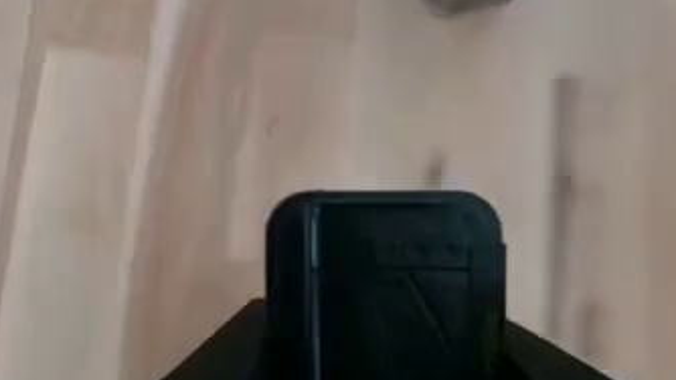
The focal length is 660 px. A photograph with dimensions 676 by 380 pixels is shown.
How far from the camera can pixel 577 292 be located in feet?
0.922

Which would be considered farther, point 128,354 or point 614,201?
point 614,201

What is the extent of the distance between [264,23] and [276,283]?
22.3 centimetres

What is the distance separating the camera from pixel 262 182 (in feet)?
0.904

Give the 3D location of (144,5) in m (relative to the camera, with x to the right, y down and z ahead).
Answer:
(-0.084, -0.080, 0.286)

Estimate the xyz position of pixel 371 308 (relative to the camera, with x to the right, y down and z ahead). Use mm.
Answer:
(4, 15, 85)

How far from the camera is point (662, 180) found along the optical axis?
29.6 centimetres

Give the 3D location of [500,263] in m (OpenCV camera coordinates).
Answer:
(0.021, 0.010, 0.086)

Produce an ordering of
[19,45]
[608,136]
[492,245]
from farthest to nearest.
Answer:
[608,136] > [19,45] > [492,245]

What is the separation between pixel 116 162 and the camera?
0.886 ft

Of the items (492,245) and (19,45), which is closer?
(492,245)

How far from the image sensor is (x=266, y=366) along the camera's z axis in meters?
0.081

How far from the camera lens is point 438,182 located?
28.5 centimetres

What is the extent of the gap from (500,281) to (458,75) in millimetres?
221

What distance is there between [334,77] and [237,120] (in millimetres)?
46

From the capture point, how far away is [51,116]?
0.271m

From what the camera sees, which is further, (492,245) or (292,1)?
(292,1)

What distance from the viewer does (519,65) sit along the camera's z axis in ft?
0.984

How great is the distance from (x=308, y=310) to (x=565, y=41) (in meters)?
0.258

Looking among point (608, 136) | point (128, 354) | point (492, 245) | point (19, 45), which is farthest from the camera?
point (608, 136)

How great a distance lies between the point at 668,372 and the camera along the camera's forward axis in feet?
0.913

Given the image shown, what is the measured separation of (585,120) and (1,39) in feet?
0.841

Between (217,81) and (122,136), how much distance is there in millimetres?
46
